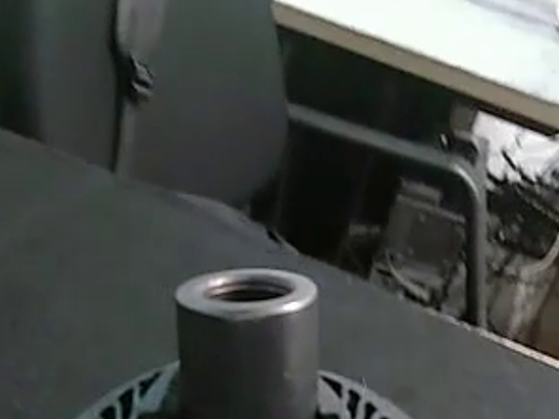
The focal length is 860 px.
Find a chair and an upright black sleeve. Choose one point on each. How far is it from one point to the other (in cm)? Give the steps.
Chair: at (129, 17), depth ≈ 58.6 cm
Upright black sleeve: at (246, 395), depth ≈ 11.1 cm
Offset across the image ≈ 18.7 cm
Depth offset = 58.6 − 11.1 = 47.5 cm
Distance = √(offset across the image² + depth offset²) = √(18.7² + 47.5²) = 51.0 cm
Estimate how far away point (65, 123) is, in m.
0.553
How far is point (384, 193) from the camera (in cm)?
119.9
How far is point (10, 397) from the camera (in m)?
0.300
